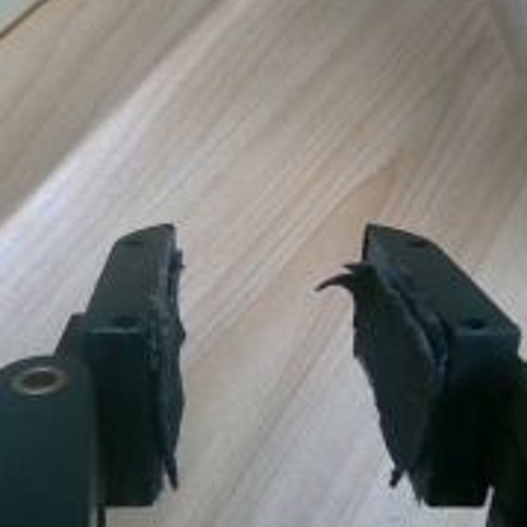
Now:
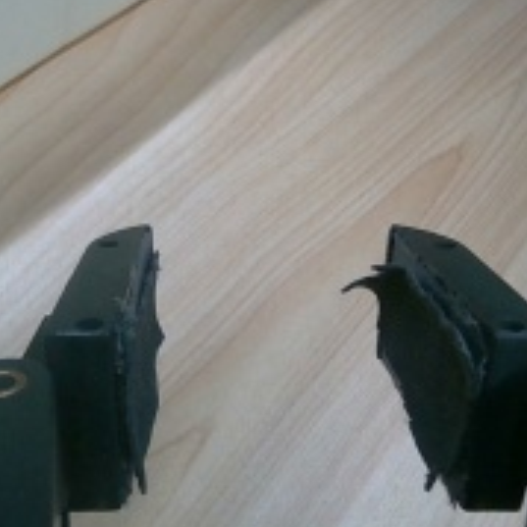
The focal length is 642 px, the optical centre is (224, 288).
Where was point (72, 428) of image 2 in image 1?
on the gripper
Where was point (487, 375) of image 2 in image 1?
on the gripper
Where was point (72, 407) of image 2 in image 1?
on the gripper
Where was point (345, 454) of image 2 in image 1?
out of view
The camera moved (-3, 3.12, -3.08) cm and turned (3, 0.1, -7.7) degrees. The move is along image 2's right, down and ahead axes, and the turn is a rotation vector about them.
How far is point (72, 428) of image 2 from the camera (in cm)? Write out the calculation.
Match in image 1: it moves with the camera, so can't triangulate
Depth by eye ~ 8.3 cm
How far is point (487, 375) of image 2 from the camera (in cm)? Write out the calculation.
Match in image 1: it moves with the camera, so can't triangulate
Depth by eye ~ 7.8 cm
